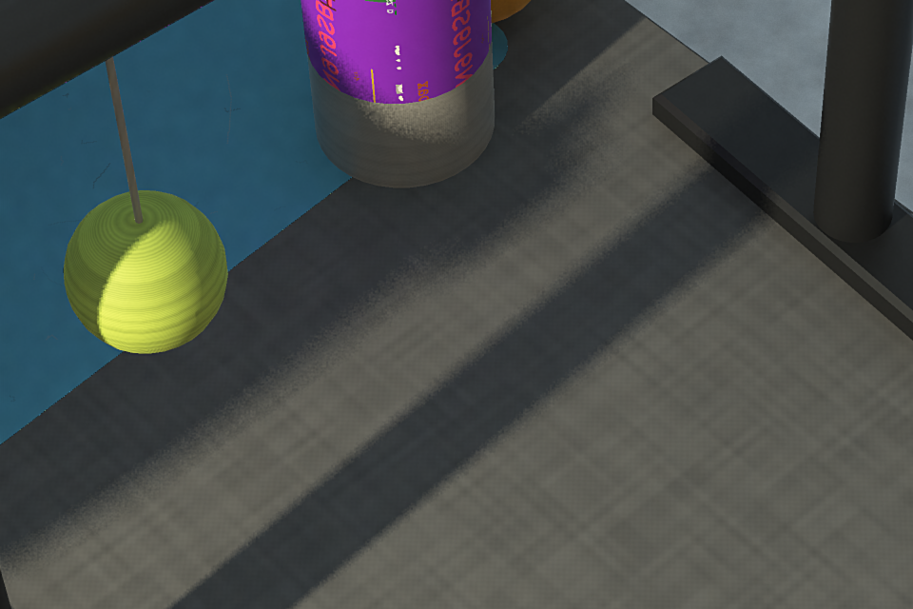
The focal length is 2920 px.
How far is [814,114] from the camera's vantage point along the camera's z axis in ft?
7.261

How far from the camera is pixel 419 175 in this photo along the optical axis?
37.32 inches

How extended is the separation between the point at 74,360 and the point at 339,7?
0.138 m

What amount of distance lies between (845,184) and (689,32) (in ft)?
4.563

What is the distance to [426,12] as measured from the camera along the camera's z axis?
0.892 m

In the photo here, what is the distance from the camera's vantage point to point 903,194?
215.9 centimetres

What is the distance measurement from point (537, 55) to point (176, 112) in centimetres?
12.4

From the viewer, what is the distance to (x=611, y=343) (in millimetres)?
908

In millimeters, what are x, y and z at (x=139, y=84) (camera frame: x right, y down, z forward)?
(-107, -74, 986)

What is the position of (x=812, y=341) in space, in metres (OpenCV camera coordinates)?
(0.111, 0.011, 0.905)

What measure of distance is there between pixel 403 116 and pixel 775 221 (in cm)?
12.4

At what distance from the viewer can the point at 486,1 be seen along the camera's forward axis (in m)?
0.916

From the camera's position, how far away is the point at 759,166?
93.6cm

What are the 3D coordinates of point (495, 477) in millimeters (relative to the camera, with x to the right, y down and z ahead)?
(12, 52, 877)

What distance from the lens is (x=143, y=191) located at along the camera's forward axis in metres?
0.706

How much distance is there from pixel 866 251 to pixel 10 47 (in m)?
0.371

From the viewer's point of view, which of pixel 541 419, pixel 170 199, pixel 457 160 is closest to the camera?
pixel 170 199

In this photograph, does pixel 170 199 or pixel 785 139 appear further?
pixel 785 139

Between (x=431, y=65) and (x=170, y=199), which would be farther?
(x=431, y=65)

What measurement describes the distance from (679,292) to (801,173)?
0.187ft

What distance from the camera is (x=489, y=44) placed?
93.3cm

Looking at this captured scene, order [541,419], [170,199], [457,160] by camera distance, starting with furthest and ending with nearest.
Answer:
[457,160] > [541,419] > [170,199]
